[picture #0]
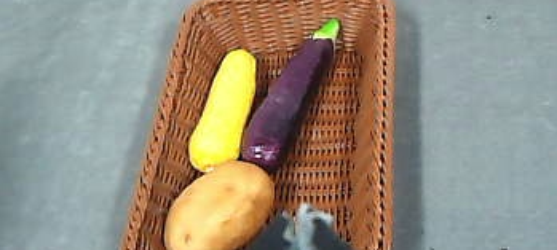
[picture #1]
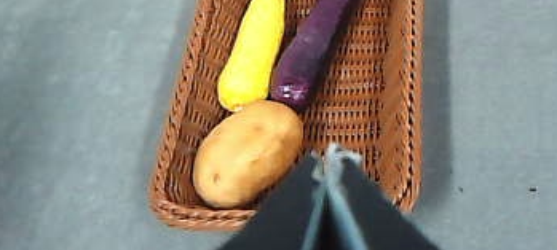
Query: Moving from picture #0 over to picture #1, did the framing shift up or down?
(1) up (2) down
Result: 2
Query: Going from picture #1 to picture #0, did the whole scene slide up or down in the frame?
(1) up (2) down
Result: 2
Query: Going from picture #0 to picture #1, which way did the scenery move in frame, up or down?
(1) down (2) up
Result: 2
